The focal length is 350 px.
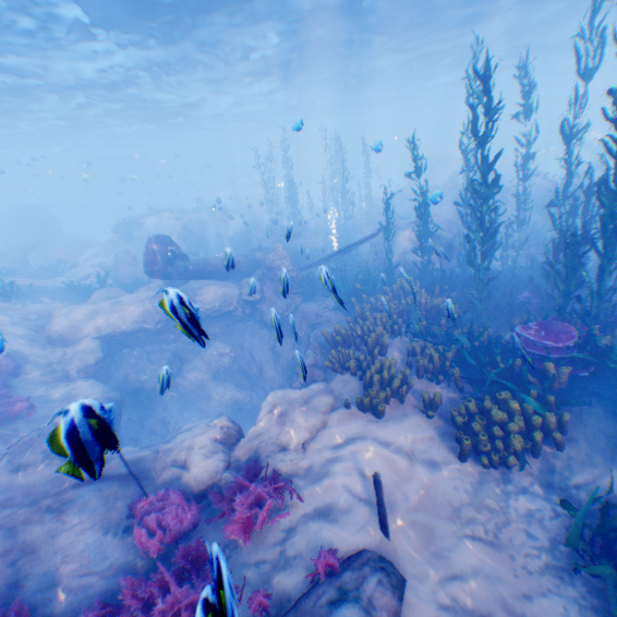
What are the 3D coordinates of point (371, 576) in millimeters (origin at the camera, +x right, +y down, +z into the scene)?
(804, 3460, 4513)

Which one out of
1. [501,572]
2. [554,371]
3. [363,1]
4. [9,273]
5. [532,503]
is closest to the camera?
[501,572]

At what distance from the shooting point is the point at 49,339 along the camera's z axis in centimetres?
1445

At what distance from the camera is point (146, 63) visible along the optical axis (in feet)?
70.6

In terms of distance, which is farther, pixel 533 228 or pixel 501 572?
pixel 533 228

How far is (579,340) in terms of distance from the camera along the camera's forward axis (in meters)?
7.46

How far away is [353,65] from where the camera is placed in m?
28.5

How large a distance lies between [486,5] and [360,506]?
88.8 feet

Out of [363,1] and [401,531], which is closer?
[401,531]

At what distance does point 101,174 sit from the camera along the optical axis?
5050 cm

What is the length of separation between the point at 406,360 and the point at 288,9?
60.7 feet

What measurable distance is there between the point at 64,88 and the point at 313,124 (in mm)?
43349

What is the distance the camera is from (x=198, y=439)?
24.0ft

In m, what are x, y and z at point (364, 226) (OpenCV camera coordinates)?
(4.63, -6.84, 29.15)

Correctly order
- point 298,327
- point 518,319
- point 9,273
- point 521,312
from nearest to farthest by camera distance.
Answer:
1. point 518,319
2. point 521,312
3. point 298,327
4. point 9,273

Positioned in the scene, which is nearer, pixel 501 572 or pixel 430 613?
pixel 430 613

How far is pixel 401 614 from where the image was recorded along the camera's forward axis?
4.28m

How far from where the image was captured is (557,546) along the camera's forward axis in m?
4.99

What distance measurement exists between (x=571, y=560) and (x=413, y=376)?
13.1ft

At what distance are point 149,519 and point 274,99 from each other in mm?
39961

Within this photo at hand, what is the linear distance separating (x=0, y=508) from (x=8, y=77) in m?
26.0

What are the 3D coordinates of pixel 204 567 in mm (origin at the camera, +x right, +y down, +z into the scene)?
(-1445, 3579, 4780)

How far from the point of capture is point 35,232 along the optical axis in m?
31.9
